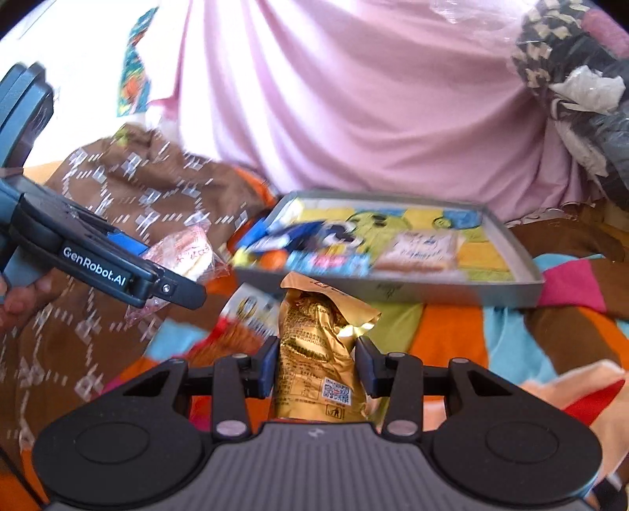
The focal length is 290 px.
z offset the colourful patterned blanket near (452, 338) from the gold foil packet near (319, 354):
12.4 cm
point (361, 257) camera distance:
31.8 cm
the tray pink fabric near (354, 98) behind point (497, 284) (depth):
21.7 cm
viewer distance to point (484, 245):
39.0 cm
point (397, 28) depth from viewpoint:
40.0 cm
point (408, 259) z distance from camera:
30.0 cm
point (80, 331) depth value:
22.2 cm
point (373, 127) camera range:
48.1 cm
